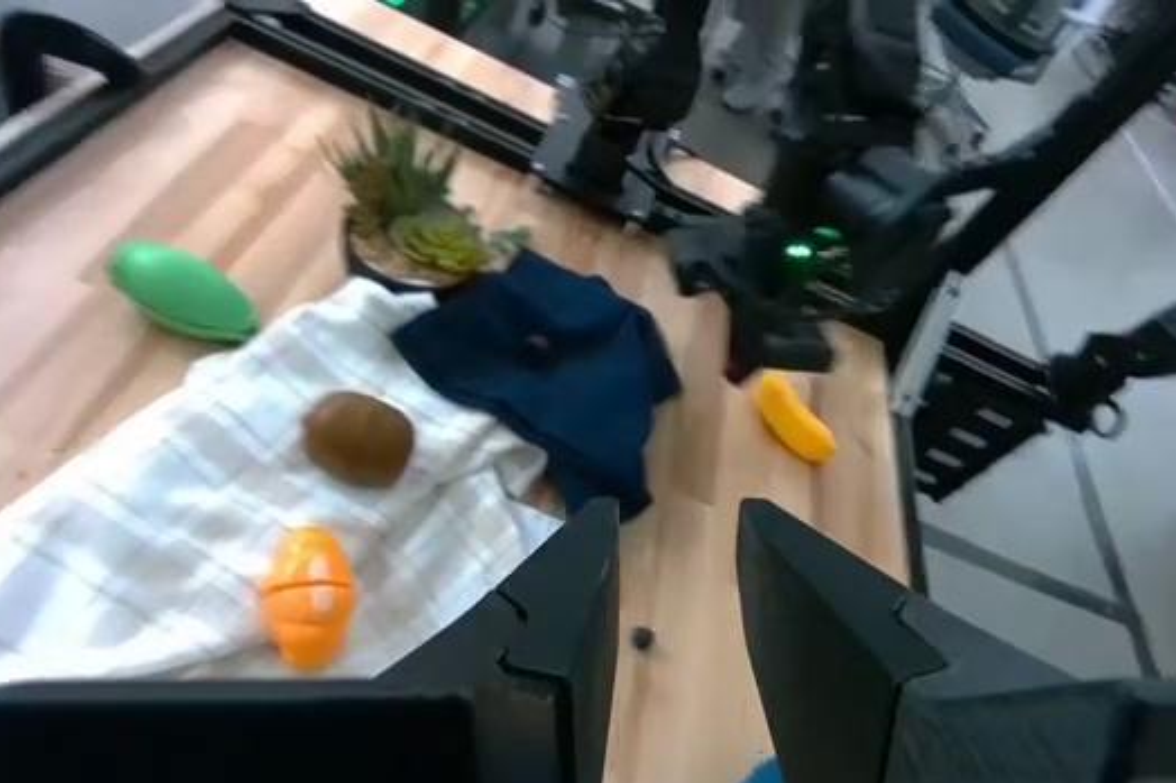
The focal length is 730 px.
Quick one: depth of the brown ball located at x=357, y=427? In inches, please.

Maybe 16.9in.

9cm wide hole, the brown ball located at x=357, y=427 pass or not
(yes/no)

yes

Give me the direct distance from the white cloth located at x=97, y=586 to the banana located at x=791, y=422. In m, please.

Straight line: 0.500m.

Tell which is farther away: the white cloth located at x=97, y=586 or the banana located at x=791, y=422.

the banana

